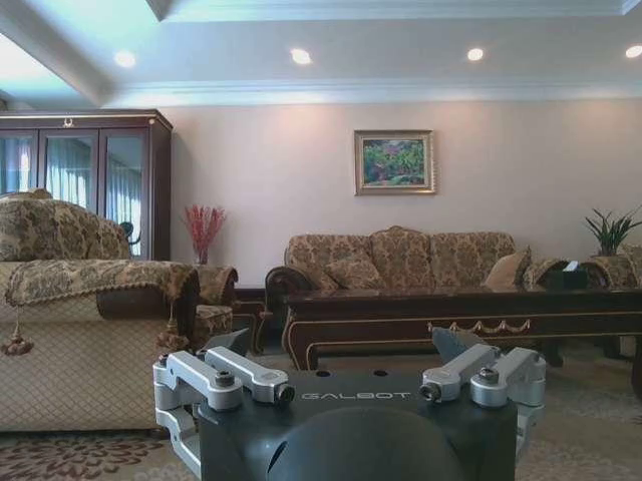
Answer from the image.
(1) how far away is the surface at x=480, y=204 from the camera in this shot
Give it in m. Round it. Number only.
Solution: 3.8
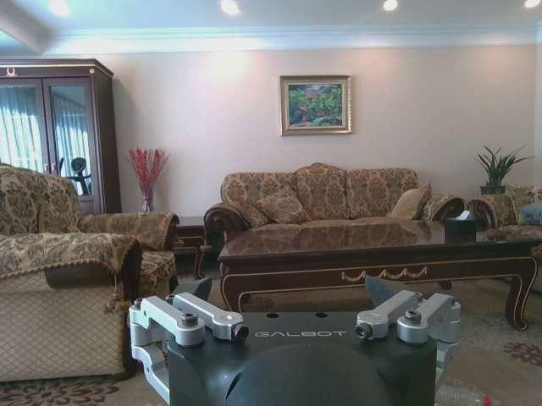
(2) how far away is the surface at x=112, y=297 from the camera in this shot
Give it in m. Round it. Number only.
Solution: 1.3
